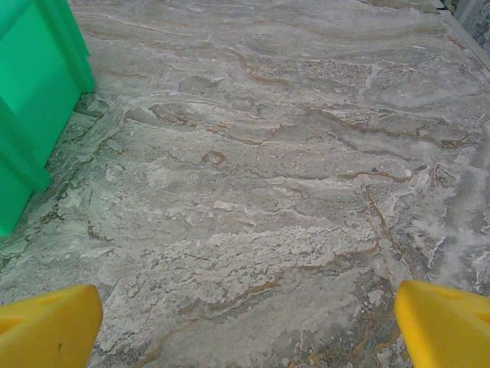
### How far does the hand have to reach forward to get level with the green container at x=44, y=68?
0.118 metres

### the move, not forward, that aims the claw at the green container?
0.119 metres left, 0.059 metres up

